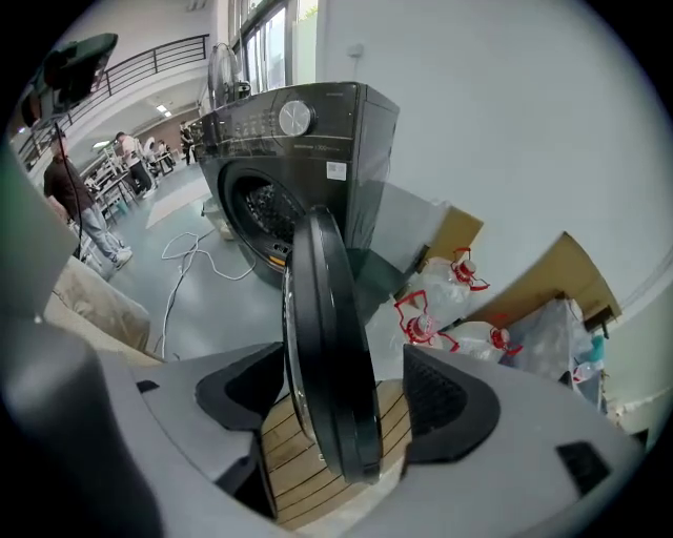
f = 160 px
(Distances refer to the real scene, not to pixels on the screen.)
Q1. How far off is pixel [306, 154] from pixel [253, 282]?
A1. 0.891 m.

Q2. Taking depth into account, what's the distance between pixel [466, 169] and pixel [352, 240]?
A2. 0.705 m.

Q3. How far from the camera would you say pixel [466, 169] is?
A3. 0.578 m.

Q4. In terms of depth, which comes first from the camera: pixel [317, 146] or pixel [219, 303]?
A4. Pixel [317, 146].

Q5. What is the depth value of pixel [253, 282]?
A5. 0.946 m.

